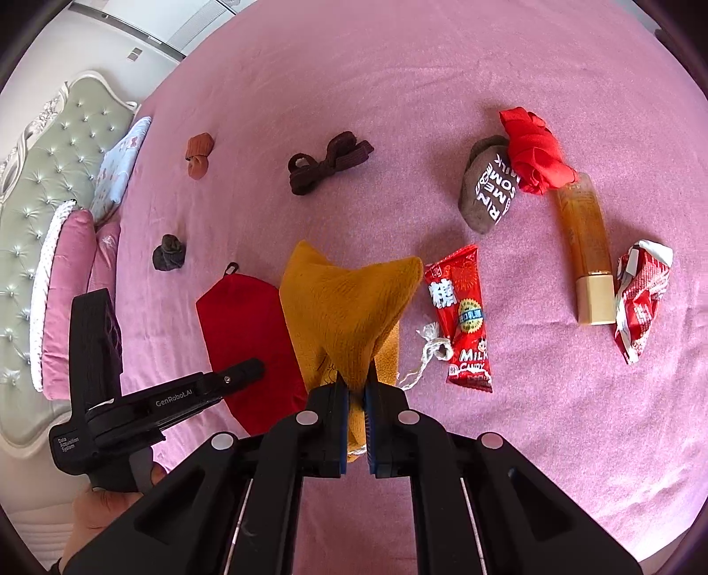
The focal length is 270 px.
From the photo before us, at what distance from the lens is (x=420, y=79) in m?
0.236

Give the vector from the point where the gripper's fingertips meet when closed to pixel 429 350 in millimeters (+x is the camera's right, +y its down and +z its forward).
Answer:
(61, 7, 82)

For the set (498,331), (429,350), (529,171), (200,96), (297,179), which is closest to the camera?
(529,171)

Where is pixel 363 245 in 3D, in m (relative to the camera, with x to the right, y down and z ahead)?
(0.011, -0.047, 0.250)

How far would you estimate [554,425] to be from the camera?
15.5 centimetres

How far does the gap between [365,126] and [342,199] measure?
0.095 m

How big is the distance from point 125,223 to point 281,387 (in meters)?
0.884

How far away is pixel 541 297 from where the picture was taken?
0.571 ft

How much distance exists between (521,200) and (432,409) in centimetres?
19.1

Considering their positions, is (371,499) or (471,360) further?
(371,499)

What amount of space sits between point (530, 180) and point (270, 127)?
1.166 ft

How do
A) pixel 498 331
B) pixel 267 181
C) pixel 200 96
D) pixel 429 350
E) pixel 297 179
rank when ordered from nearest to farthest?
pixel 498 331
pixel 429 350
pixel 297 179
pixel 267 181
pixel 200 96

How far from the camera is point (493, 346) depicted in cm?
18.9

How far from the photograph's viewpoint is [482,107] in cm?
20.3

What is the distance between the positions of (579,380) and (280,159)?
0.402 meters

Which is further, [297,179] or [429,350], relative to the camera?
[297,179]

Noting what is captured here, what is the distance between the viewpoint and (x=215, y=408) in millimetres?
340

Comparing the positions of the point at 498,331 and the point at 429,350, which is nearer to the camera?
the point at 498,331

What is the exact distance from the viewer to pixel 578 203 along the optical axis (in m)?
0.144

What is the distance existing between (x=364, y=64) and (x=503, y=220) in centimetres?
29.1

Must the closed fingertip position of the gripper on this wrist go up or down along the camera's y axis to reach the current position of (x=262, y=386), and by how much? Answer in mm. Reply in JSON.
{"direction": "down", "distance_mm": 42}

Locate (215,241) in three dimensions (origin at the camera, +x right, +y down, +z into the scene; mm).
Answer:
(-202, -82, 364)

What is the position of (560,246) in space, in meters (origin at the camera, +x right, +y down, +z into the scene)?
(0.168, -0.041, 0.169)

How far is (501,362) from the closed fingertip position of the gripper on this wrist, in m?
0.128

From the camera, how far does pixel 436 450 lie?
0.062 meters

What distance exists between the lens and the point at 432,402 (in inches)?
8.09

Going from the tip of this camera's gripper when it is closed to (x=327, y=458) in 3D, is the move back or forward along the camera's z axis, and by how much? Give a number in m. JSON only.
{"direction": "back", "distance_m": 0.065}
